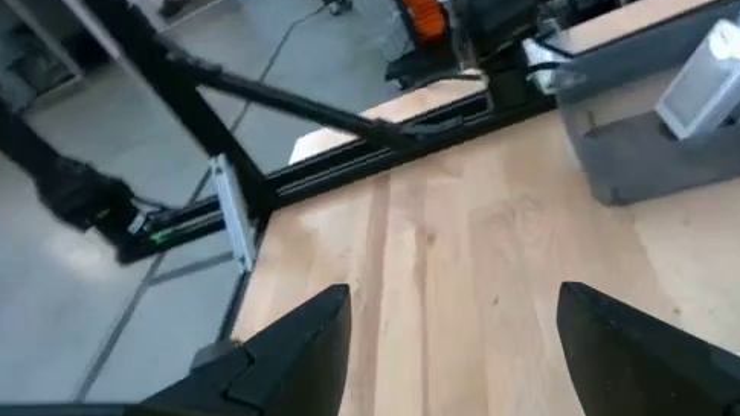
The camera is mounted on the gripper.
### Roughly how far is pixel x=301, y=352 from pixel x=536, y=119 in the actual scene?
55.3 cm

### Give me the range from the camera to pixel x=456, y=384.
37.0 cm

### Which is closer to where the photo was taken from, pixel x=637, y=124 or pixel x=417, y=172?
Pixel x=637, y=124

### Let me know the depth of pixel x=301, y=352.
7.3 cm

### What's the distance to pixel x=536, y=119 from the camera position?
57.1 cm

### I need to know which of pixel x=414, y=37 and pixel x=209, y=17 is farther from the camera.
Pixel x=209, y=17

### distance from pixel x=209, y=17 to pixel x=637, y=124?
585.2 cm

